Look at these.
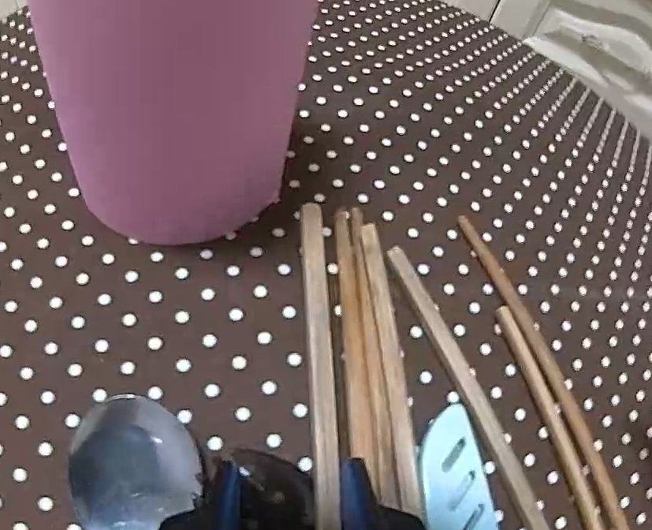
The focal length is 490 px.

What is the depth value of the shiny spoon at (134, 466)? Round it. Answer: From the lens, the shiny spoon at (134, 466) is about 0.11m away.
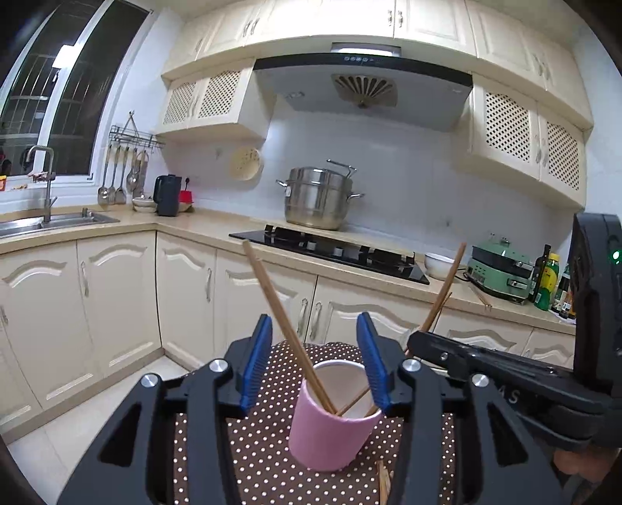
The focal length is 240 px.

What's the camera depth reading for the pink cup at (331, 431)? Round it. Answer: Measured from the camera, the pink cup at (331, 431) is 0.16m away.
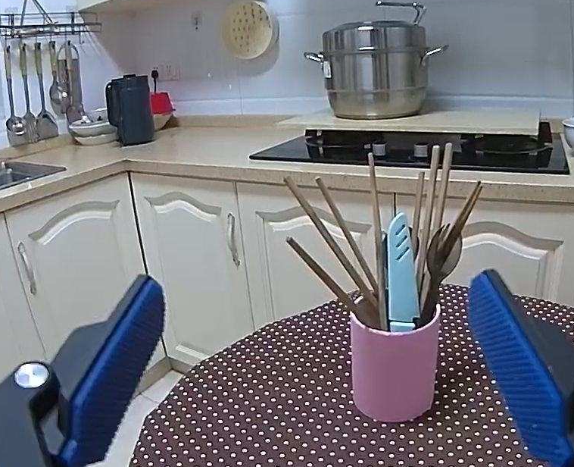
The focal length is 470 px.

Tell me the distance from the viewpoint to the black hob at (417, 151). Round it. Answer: The black hob at (417, 151) lies at roughly 0.97m from the camera.
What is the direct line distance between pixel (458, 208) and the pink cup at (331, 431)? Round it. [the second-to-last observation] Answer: Pixel (458, 208) and the pink cup at (331, 431) are 1.25m apart.
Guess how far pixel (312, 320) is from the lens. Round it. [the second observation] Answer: Pixel (312, 320) is at a depth of 0.78m.
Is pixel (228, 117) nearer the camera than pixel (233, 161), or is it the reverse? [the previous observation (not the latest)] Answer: For pixel (228, 117) versus pixel (233, 161), closer to the camera is pixel (228, 117).
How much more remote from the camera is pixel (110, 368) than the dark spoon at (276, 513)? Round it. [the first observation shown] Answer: With the dark spoon at (276, 513) set to zero depth, pixel (110, 368) sits at 0.02m.
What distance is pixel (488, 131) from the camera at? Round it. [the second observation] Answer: Measured from the camera, pixel (488, 131) is 0.70m away.
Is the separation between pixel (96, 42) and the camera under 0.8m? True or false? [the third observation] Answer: False.
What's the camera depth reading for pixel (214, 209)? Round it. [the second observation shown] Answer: Pixel (214, 209) is at a depth of 1.53m.
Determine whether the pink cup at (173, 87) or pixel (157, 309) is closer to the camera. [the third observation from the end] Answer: Of the pink cup at (173, 87) and pixel (157, 309), the shallower in depth is the pink cup at (173, 87).
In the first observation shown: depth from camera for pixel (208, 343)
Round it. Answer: Pixel (208, 343) has a depth from the camera of 0.15m.
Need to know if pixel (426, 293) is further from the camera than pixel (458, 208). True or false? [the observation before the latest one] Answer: False.
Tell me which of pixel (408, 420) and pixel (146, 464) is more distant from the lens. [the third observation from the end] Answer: Between pixel (408, 420) and pixel (146, 464), the object deeper in the scene is pixel (408, 420).
